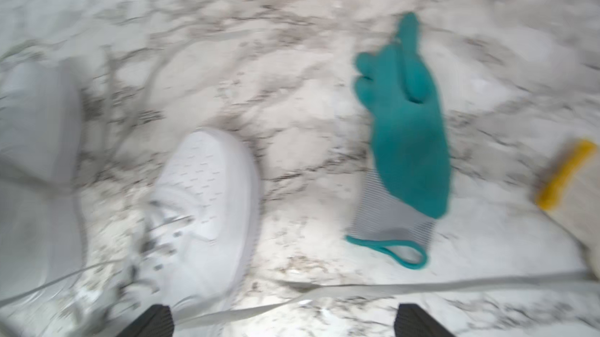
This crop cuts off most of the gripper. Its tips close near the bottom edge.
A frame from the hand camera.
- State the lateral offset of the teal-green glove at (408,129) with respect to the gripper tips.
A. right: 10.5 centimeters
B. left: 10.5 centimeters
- A
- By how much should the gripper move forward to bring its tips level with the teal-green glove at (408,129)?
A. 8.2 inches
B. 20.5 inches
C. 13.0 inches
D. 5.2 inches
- D
